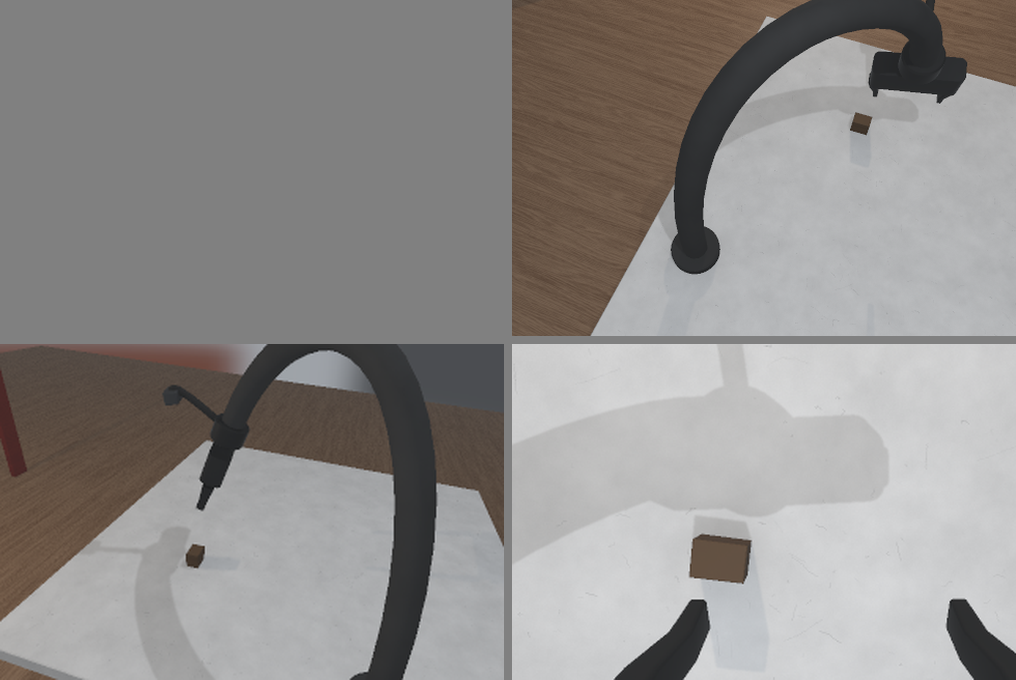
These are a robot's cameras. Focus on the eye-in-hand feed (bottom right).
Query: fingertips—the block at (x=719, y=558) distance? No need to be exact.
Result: 0.12 m
